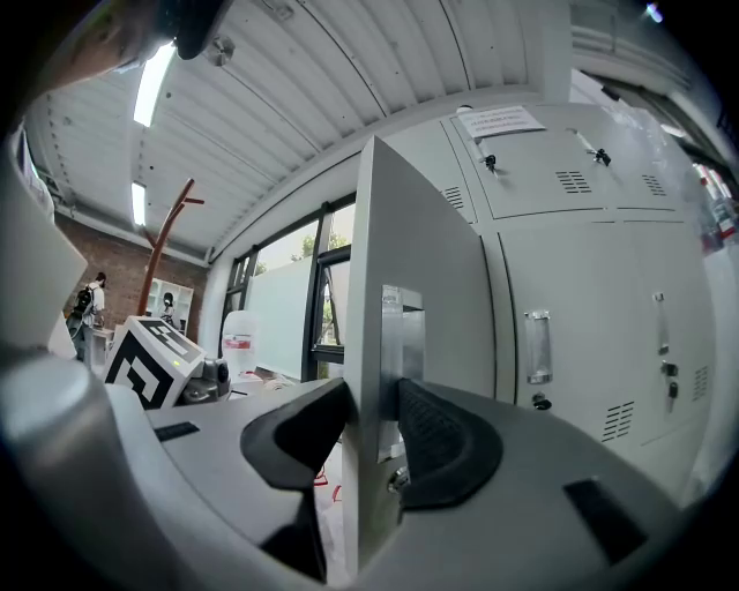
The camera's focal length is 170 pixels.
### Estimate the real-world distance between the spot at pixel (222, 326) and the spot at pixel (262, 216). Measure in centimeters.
approx 224cm

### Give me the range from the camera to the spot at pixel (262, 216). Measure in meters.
About 1.98m.

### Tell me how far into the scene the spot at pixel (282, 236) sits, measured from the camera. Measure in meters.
I'd estimate 2.19m.

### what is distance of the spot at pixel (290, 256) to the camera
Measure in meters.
Depth: 2.00m.

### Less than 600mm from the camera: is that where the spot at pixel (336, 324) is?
No

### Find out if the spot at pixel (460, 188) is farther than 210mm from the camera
Yes

